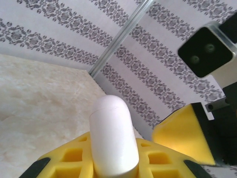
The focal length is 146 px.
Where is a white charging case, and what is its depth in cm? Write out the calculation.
Pixel: (113, 133)
Edge pixels: (90, 138), (134, 135)
Apparent size = √((134 - 90)² + (138 - 135)²) = 44 px
Actual size ≈ 2.0 cm
Depth = focal length · actual size / apparent size = 146 · 2.0 / 44 = 6.6 cm
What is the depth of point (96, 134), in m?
0.06
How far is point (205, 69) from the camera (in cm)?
14.8
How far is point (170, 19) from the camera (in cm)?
69.3
